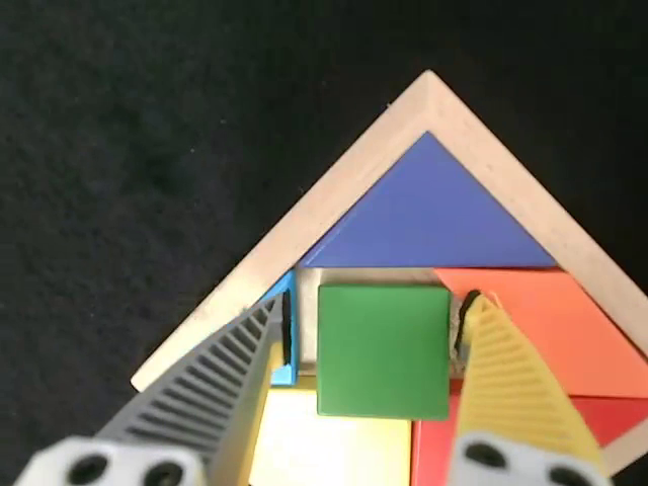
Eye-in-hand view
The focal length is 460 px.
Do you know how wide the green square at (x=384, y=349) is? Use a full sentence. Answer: Measured across, the green square at (x=384, y=349) comes to 36 millimeters.
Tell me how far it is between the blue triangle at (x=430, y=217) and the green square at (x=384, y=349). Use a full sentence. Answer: The 3D distance between the blue triangle at (x=430, y=217) and the green square at (x=384, y=349) comes to 39 millimeters.
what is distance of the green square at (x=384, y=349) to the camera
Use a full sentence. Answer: The depth of the green square at (x=384, y=349) is 128 millimeters.
